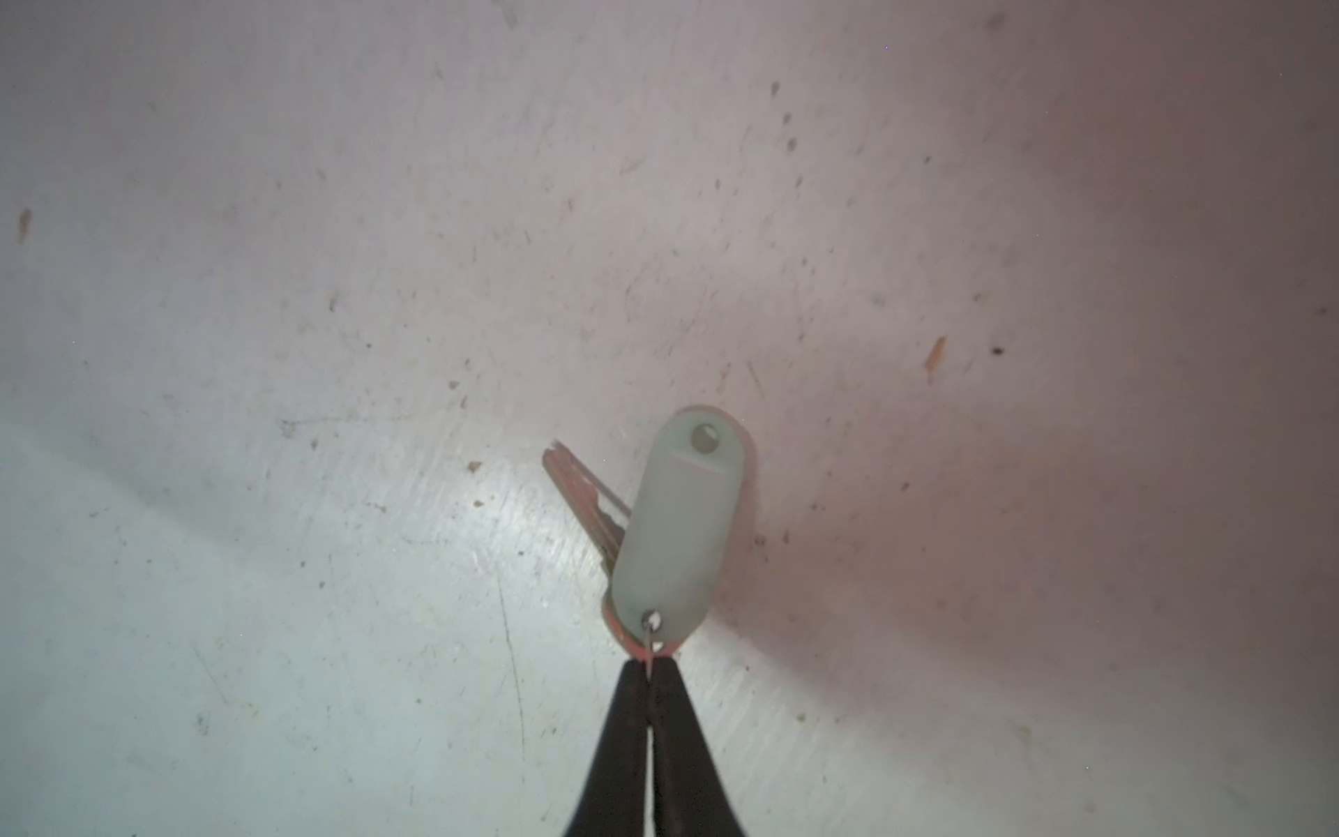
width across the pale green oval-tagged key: 0.023 m
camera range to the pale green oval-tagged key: 0.106 m
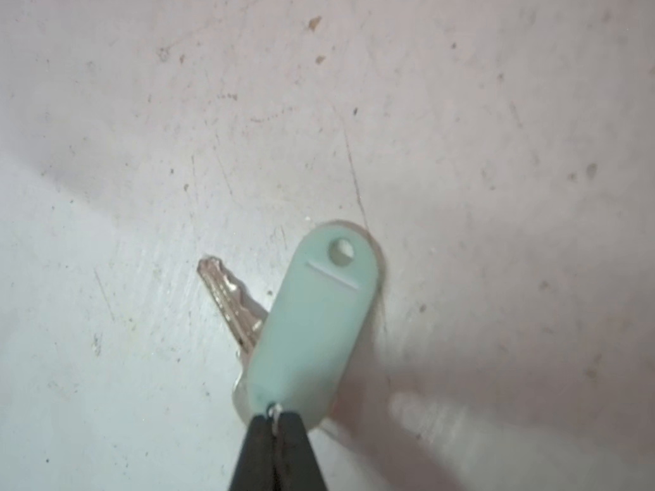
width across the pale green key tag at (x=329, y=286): 0.022 m
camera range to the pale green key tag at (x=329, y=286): 0.104 m
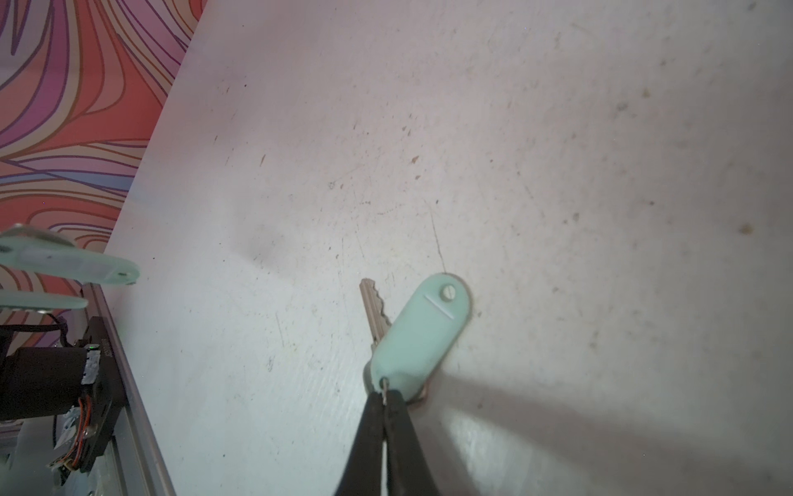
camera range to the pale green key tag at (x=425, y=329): 0.102 m
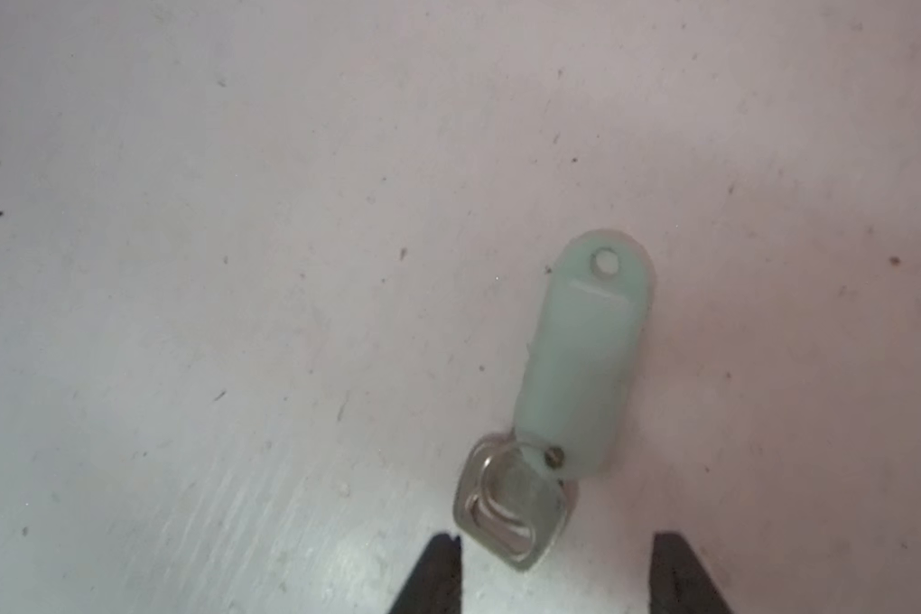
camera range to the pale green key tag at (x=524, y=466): 0.133 m
